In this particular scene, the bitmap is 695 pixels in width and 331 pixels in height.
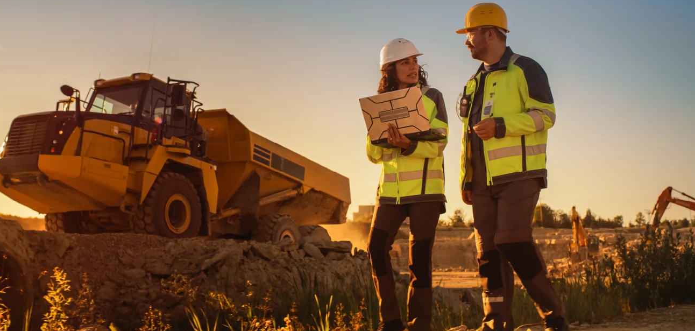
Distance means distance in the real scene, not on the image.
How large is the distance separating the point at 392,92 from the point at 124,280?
5.59 metres

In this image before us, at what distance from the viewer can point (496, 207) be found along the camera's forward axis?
448 cm

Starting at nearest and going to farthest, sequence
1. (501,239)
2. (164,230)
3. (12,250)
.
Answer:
(501,239)
(12,250)
(164,230)

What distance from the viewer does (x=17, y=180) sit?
9.47m

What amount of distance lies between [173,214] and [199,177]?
83cm

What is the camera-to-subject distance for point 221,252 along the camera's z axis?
921cm

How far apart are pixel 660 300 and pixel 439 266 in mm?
22437

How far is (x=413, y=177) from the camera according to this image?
4.70m

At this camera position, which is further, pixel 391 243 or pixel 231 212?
pixel 231 212

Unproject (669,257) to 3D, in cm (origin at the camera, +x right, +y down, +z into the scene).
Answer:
(400, 114, 910)

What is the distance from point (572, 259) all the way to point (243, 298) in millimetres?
18749

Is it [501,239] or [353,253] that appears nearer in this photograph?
[501,239]

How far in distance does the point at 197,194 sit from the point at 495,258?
7.76 meters

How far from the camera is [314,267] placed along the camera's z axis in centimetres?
1014

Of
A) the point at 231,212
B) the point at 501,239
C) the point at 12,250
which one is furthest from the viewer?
the point at 231,212

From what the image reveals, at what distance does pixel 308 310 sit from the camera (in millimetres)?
7620

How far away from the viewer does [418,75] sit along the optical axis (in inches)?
200

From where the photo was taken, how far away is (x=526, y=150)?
4329 millimetres

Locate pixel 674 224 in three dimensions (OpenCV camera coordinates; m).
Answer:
(18.26, 3.29, 40.79)

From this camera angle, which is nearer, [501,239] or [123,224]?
[501,239]

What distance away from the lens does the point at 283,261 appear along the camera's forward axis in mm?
9853

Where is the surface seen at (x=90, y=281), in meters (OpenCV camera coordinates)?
(-3.22, 1.46, 8.66)

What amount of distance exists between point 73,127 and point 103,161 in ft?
2.06
